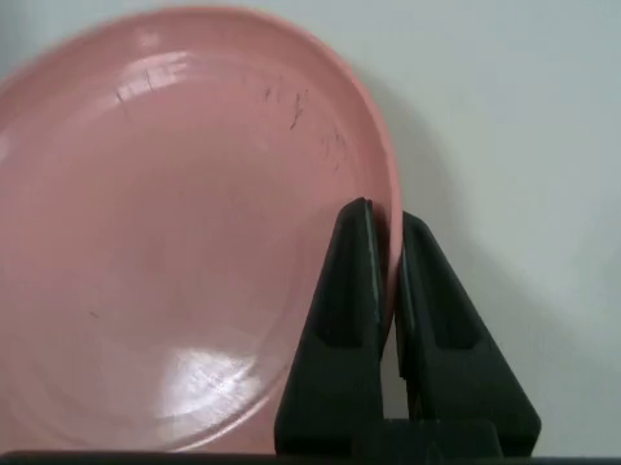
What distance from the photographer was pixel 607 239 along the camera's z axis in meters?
0.156

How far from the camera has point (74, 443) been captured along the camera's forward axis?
14.9cm

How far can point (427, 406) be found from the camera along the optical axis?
0.230ft

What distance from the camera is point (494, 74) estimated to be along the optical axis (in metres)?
0.189

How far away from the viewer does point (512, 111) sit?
18.1 centimetres

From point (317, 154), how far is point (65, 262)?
107 mm

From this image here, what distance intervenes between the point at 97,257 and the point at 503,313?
158 mm

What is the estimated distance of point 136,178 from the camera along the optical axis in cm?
17.6

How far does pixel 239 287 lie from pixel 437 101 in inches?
4.71

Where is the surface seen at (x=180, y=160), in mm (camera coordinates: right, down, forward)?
(-51, -29, 174)

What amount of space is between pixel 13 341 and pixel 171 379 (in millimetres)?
64

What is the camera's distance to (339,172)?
0.152m

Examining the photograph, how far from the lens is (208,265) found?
6.40 inches

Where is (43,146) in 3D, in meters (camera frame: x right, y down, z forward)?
(-0.110, -0.036, 0.185)

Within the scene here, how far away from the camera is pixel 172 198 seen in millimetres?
172

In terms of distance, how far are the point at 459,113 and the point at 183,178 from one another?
4.81 inches

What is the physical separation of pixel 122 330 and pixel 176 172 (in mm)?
63

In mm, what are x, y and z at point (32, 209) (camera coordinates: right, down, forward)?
(-111, -9, 180)
